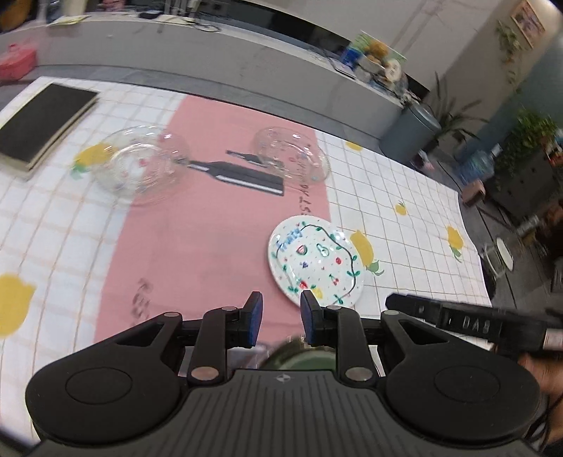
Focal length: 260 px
1. What's the range from the camera to the surface at (210, 152)? Give it in m. Leave out the unit.
0.393
2. What's the range from the camera to the surface at (289, 159)? Give it in m. Leave out the unit.
0.457
3. What's the range from the camera to the surface at (221, 32)? Give it in m. Leave out the unit.
1.041
4. What's the range from the camera to the surface at (371, 209)? Give it in m. Leave out the unit.
0.476
5. What's the range from the camera to the surface at (423, 87)? Give it in m. Leave out the unit.
1.499
6. What's the range from the camera to the surface at (261, 76)? Give it in m. Leave out the unit.
1.269
7. Please tell me the depth of the surface at (495, 152) as seen from the camera. Give it in m. Leave out the unit.
1.772
8. How distant is the surface at (221, 32) from the surface at (495, 152)? Give it in m. Leave out the unit.
2.448
